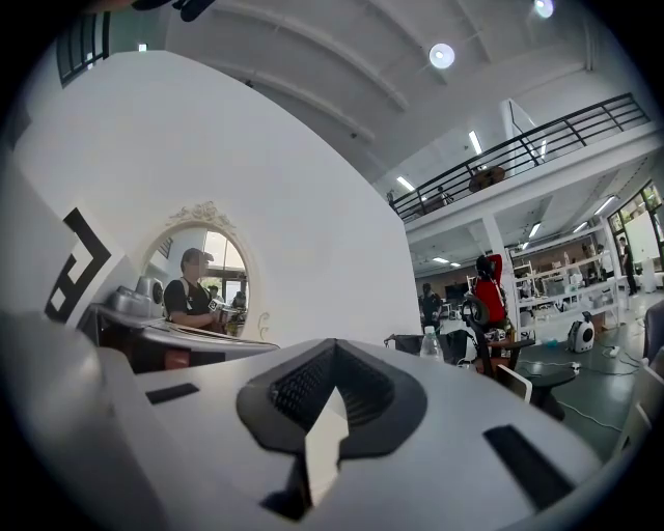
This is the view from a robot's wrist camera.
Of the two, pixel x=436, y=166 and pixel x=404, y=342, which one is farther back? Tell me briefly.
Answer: Pixel x=436, y=166 is more distant.
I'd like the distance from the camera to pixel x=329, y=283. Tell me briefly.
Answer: 82.6 cm or so.
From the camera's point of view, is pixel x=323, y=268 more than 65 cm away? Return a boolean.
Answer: true
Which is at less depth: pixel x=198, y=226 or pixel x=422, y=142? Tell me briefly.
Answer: pixel x=198, y=226
